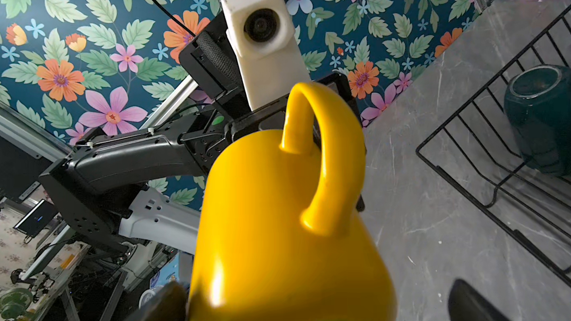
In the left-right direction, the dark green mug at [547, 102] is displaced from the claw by 25 centimeters to the right.
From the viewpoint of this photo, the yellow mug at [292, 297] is 8 centimeters away.
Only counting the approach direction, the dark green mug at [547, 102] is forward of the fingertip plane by 21 centimeters.
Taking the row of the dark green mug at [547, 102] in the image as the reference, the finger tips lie below it.
